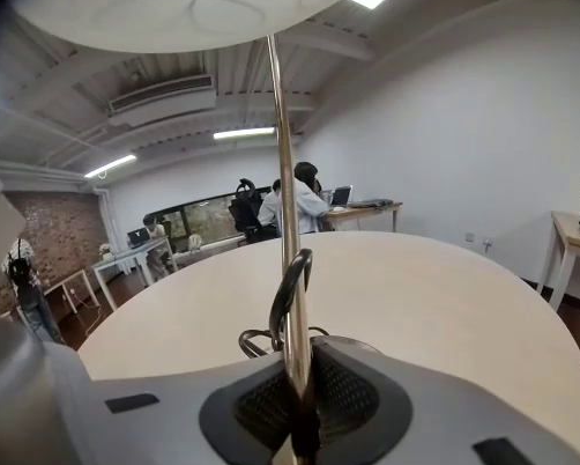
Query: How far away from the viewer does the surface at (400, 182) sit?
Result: 200.2 centimetres
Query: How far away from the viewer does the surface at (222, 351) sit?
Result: 23.7 centimetres
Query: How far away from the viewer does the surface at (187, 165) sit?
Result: 417.9 centimetres
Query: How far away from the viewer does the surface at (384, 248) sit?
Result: 48.0 centimetres
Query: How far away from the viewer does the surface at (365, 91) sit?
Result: 205.9 centimetres
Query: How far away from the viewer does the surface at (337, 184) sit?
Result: 333.9 centimetres
